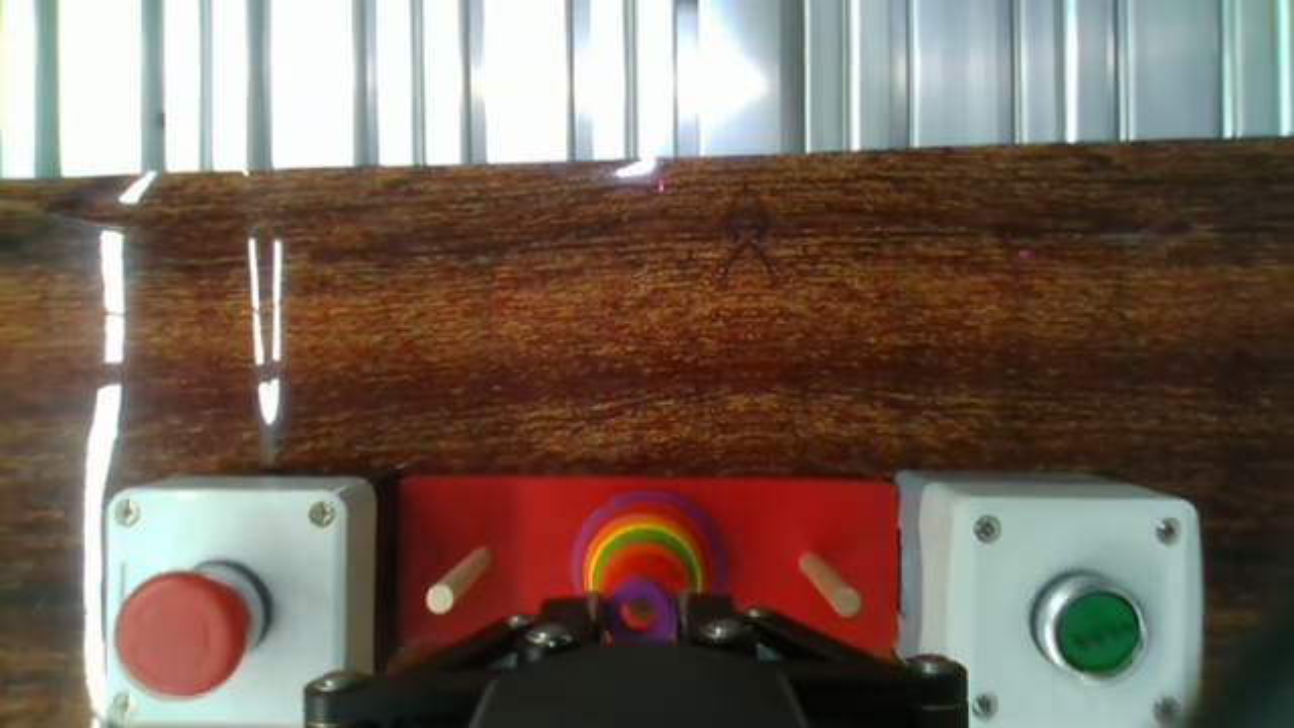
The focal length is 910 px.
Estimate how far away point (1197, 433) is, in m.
0.337
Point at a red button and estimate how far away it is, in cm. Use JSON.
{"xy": [182, 619], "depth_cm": 24.3}
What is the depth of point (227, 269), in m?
0.341
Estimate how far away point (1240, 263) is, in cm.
33.8
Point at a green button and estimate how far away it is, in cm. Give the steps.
Position in the image: (1098, 629)
Opposite edges: (1056, 632), (1139, 632)
Size in pixels = 1139 - 1056 = 83 px
Real size ≈ 2.2 cm
Distance = focal length × real size / size in pixels = 910 × 2.2 / 83 = 24.1 cm
